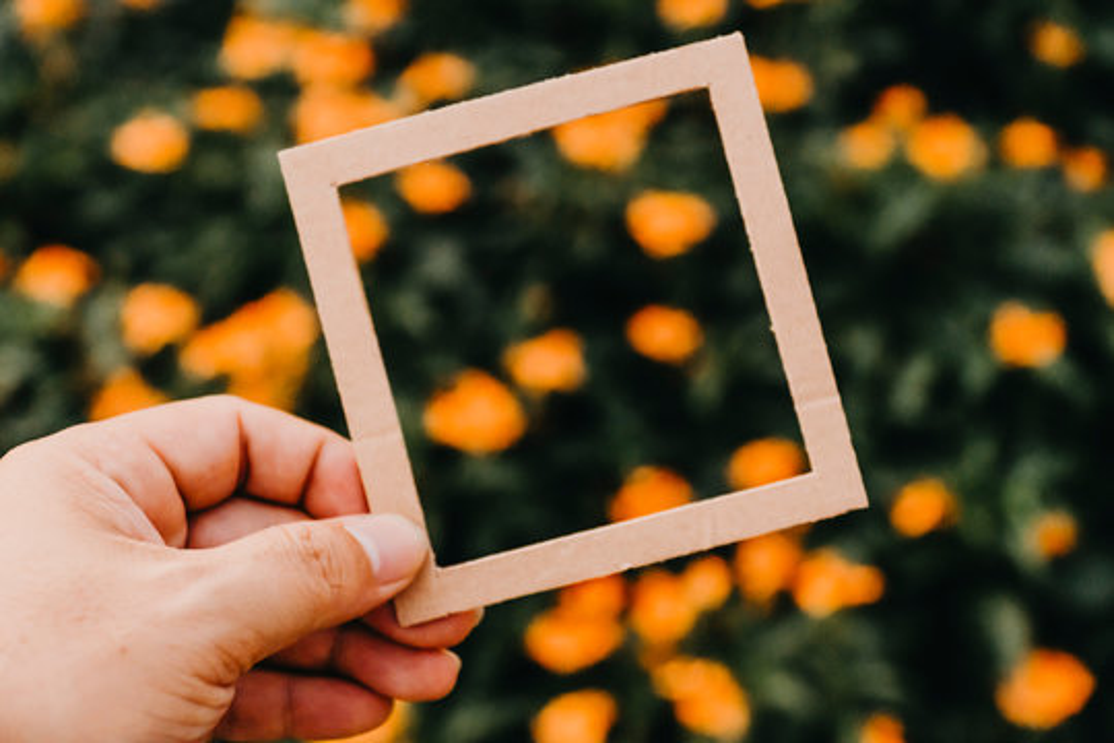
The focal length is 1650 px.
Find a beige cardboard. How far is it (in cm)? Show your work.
Position in the image: (774, 277)
Edges: (366, 128), (791, 525)
Span in the image = √((791 − 366)² + (525 − 128)²) = 582 px
Real span ≈ 16.5 cm
Depth = focal length × real span / span in the image = 1650 × 16.5 / 582 = 46.8 cm
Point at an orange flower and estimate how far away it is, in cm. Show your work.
Position in the image: (609, 137)
Edges: (560, 151), (667, 108)
Span in the image = √((667 − 560)² + (151 − 108)²) = 115 px
Real span ≈ 5.1 cm
Depth = focal length × real span / span in the image = 1650 × 5.1 / 115 = 73.2 cm
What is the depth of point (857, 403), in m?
0.707
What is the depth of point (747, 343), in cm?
71.1
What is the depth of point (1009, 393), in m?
0.726
